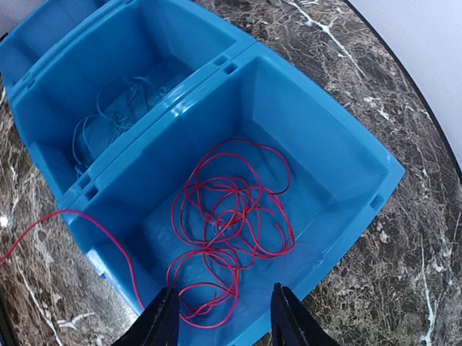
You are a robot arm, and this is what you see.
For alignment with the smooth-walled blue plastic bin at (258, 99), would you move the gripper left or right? Right.
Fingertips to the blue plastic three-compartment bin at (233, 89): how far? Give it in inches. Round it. 6 inches.
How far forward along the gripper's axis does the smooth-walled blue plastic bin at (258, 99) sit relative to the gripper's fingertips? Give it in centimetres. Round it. 18 centimetres.
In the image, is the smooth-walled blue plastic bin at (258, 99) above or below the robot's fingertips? Above.
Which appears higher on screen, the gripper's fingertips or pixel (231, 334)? The gripper's fingertips.
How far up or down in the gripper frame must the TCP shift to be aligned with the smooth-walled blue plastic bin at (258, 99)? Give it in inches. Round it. Up: 2 inches.
